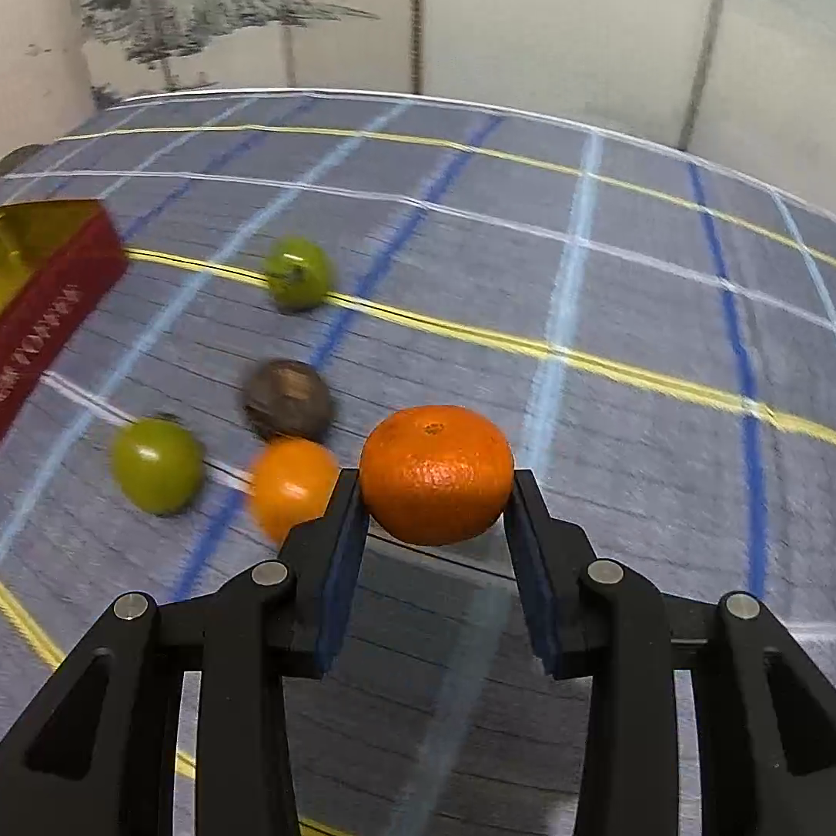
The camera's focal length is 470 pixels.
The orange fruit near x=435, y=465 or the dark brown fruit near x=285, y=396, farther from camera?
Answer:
The more distant is the dark brown fruit.
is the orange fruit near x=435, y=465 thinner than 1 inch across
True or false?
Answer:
False.
